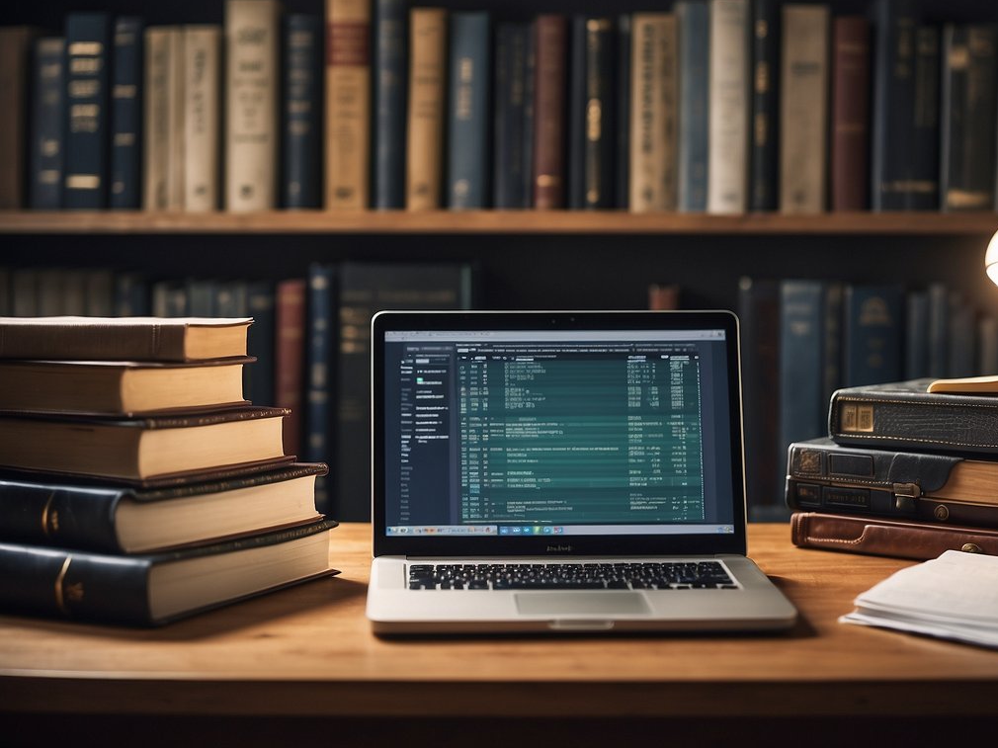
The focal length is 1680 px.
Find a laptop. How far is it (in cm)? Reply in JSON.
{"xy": [561, 473], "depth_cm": 142.7}
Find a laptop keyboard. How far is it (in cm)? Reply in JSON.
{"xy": [568, 577], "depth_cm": 134.8}
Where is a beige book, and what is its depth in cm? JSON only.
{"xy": [347, 90], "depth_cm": 199.3}
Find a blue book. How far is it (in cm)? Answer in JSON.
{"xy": [764, 107], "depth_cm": 197.0}
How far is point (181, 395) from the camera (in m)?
1.358
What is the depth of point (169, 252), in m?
2.206
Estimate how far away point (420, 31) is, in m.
1.988
